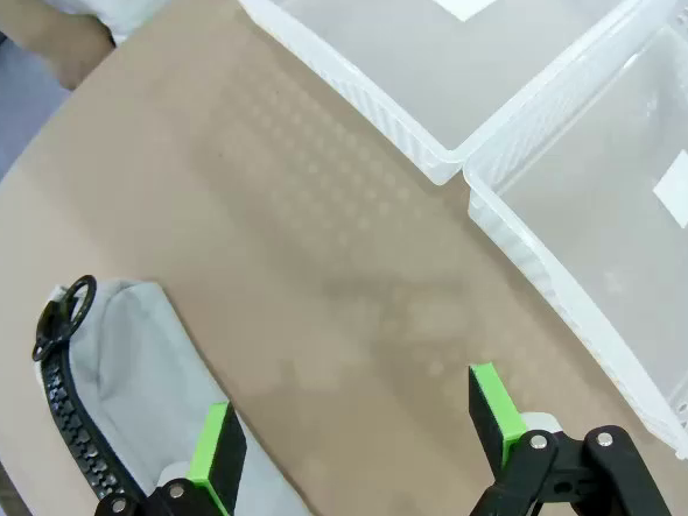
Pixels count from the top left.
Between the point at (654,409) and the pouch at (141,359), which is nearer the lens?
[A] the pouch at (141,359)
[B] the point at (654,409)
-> [B] the point at (654,409)
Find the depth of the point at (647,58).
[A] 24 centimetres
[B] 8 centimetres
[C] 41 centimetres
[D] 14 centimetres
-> [A] 24 centimetres
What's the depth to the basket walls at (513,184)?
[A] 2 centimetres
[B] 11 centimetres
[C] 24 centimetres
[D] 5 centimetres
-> [C] 24 centimetres
